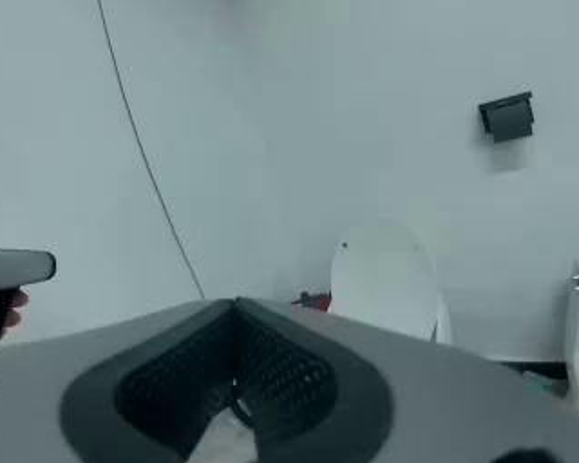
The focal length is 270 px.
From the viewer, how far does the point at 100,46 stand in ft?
2.46

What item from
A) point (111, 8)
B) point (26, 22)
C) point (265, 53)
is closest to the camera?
point (26, 22)

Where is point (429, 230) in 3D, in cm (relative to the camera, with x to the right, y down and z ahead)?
(57.1, 1.3, 110.5)

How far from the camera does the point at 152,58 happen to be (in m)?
0.93

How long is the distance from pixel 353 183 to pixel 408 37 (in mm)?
665

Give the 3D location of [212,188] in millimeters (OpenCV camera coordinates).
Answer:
(-351, -189, 1204)

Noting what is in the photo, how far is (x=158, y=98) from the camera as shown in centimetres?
97.0

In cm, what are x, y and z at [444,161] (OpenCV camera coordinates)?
(59.8, -23.8, 98.5)

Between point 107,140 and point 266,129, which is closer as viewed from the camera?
point 107,140

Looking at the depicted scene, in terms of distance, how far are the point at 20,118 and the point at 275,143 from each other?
122.3 cm

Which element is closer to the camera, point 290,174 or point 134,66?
point 134,66

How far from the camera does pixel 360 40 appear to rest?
99.5 centimetres

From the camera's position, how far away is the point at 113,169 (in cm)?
85.2

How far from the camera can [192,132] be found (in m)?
1.11

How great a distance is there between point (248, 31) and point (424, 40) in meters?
1.02

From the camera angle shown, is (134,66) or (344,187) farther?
(344,187)

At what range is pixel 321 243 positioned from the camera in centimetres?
147.8

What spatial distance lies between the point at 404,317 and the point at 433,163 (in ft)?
1.87

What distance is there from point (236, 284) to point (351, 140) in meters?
0.87

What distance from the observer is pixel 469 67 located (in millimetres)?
804

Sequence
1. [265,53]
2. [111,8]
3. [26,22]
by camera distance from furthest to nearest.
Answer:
[265,53]
[111,8]
[26,22]

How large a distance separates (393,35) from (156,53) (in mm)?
1042

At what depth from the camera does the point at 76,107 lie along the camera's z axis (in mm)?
721
